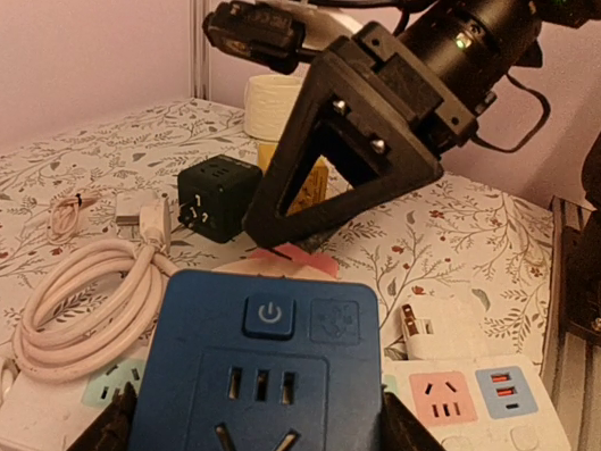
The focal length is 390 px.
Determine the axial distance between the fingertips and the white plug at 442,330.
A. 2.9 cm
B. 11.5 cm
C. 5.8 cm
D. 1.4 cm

B. 11.5 cm

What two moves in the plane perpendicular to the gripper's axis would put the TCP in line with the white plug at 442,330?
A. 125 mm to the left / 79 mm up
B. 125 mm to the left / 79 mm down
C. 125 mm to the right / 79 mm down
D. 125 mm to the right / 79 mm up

C. 125 mm to the right / 79 mm down

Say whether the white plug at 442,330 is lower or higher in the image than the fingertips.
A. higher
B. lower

A. higher

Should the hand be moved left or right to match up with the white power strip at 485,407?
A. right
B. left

A. right

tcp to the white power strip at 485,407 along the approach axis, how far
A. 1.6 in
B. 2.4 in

A. 1.6 in

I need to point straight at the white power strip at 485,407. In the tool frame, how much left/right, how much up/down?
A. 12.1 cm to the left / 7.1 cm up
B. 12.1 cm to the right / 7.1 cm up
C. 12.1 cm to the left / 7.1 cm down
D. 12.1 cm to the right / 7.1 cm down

D. 12.1 cm to the right / 7.1 cm down

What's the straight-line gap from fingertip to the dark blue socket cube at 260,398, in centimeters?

1.4 cm

